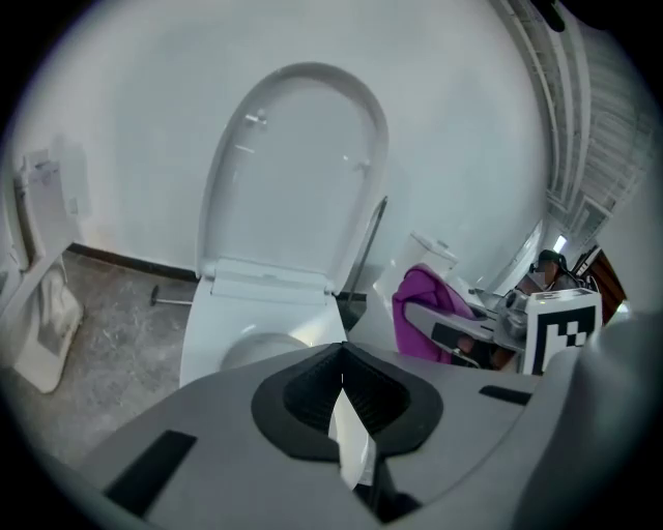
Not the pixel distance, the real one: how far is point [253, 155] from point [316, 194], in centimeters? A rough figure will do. 17 cm.
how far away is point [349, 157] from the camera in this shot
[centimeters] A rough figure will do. 35 cm.
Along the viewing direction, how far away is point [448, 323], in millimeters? 124 mm.
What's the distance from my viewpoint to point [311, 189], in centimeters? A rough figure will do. 36 cm.
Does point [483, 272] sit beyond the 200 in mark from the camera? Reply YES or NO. NO.
